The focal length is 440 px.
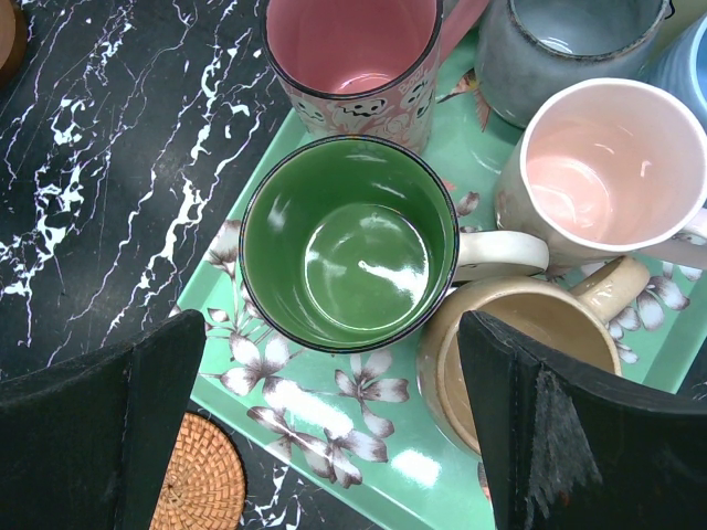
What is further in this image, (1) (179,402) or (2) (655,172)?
(2) (655,172)

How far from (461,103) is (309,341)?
0.705 feet

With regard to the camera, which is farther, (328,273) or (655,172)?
(328,273)

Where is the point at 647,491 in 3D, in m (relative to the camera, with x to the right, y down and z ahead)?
(0.041, 0.031, 0.061)

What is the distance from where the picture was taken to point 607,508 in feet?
0.229

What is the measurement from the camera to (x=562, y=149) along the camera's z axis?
0.280m

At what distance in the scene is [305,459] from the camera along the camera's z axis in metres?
0.289

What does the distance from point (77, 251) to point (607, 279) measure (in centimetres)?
36.7

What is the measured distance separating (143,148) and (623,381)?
0.361 meters

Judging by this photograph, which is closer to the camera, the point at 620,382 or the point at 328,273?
the point at 620,382

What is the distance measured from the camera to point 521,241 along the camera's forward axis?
20.5 centimetres

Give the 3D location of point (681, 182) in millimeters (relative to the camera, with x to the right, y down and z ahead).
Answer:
(164, -43, 215)

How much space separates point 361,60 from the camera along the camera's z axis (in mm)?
292

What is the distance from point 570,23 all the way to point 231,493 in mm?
391

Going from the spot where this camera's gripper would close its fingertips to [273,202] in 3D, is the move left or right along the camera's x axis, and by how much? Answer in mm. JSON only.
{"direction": "left", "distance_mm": 32}

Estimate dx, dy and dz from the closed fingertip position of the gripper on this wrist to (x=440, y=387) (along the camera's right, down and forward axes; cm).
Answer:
(4.9, 3.9, 5.6)

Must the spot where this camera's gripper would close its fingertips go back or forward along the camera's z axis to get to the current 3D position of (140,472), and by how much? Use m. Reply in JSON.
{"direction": "back", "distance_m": 0.048}

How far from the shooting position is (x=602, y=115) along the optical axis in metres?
0.234

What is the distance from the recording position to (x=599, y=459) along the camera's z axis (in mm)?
68

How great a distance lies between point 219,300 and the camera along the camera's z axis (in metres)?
0.317

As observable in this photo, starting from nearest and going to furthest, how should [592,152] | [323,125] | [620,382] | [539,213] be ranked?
1. [620,382]
2. [539,213]
3. [323,125]
4. [592,152]

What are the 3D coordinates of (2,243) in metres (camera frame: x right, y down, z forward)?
(-0.285, -0.021, 0.349)

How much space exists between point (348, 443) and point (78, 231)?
265mm

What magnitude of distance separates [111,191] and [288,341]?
0.189 metres

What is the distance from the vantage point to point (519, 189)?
0.221 metres

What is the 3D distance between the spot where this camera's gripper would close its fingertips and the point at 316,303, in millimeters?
145

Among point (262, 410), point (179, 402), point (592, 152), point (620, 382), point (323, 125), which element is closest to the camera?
point (620, 382)
